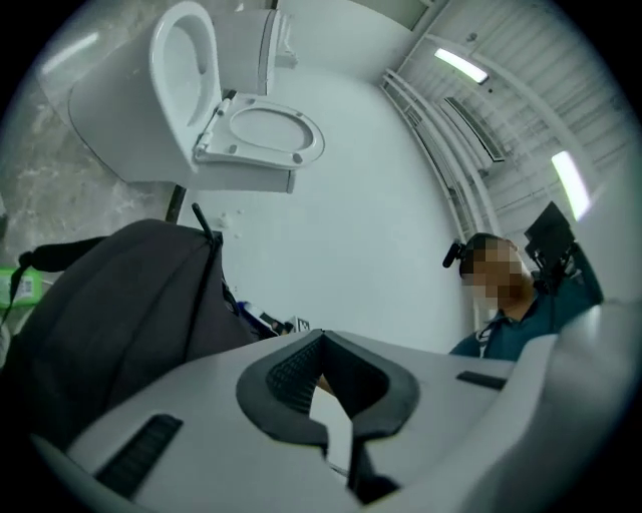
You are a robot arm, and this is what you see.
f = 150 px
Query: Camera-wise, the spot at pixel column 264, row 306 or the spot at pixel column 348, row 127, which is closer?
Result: the spot at pixel column 264, row 306
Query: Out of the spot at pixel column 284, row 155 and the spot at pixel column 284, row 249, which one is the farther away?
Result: the spot at pixel column 284, row 249
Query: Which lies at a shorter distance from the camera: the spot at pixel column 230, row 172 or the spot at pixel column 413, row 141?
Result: the spot at pixel column 230, row 172
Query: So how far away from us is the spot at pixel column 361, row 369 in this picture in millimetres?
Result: approximately 68 millimetres
